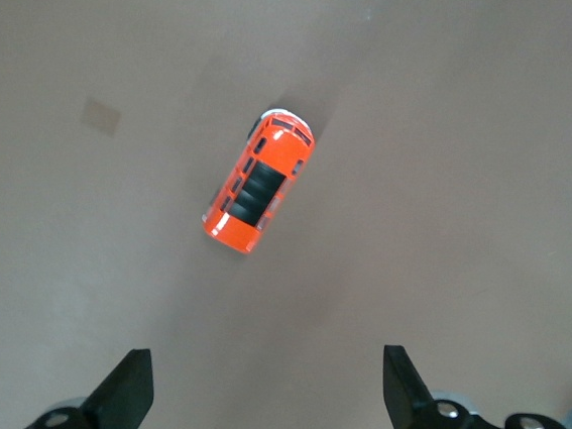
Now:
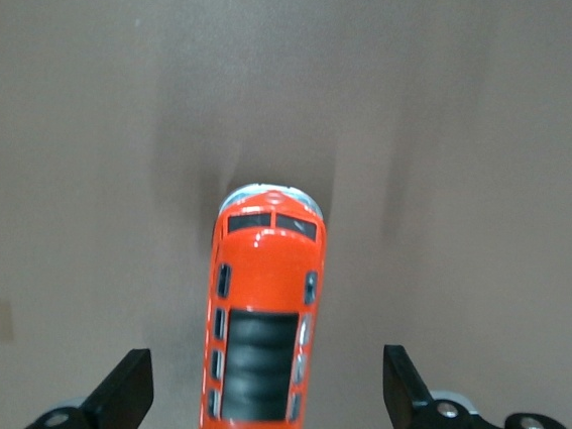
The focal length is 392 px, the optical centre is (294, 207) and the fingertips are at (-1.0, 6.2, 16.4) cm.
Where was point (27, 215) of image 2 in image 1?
[154, 70]
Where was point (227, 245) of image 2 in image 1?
[268, 129]
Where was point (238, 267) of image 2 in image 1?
[269, 142]
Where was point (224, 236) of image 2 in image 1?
[269, 125]
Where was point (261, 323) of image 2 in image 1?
[268, 172]
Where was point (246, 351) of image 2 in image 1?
[256, 183]
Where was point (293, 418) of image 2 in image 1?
[260, 228]
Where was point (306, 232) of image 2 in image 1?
[305, 141]
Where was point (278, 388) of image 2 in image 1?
[261, 208]
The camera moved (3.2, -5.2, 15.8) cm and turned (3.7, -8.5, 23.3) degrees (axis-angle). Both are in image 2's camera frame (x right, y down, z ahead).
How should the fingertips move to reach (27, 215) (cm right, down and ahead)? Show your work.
In image 1: (154, 70)
Lens distortion: small
With the camera's turn undone = (154, 70) rotated by (-3.7, 8.5, -23.3) degrees = (182, 154)
Shift in x = 182 - 27 = 155 px
Pixels from centre = 182 - 294 = -112 px
Depth = (focal length * move right - pixels from centre * move ahead) / shift = (392 * 3.2 - (-112) * 15.8) / 155 = (1254.4 - (-1769.6)) / 155 = 3024 / 155 = 19.5 cm
Right of the camera = (x - centre x) * depth / focal length = (27 - 294) * 19.5 / 392 = -13.3 cm
Down from the camera = (y - centre y) * depth / focal length = (215 - 207) * 19.5 / 392 = 0.4 cm
Offset = (right, down, depth) - fingertips = (-13.3, 0.4, 19.5) - (-1.0, 6.2, 16.4) = (-12.3, -5.8, 3.1) cm
Is that point where the fingertips would close? no
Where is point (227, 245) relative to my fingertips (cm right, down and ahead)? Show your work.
In image 1: (268, 129)
Lens distortion: small
With the camera's turn undone = (268, 129) rotated by (-3.7, 8.5, -23.3) degrees = (301, 159)
Shift in y = 159 - 245 = -86 px
Pixels from centre = 159 - 207 = -48 px
Depth = (focal length * move down - pixels from centre * move ahead) / shift = (392 * (-5.2) - (-48) * 15.8) / (-86) = (-2038.4 - (-758.4)) / (-86) = -1280 / (-86) = 14.9 cm
Right of the camera = (x - centre x) * depth / focal length = (227 - 294) * 14.9 / 392 = -2.5 cm
Down from the camera = (y - centre y) * depth / focal length = (245 - 207) * 14.9 / 392 = 1.4 cm
Offset = (right, down, depth) - fingertips = (-2.5, 1.4, 14.9) - (-1.0, 6.2, 16.4) = (-1.5, -4.8, -1.5) cm
Is that point where the fingertips would close? no
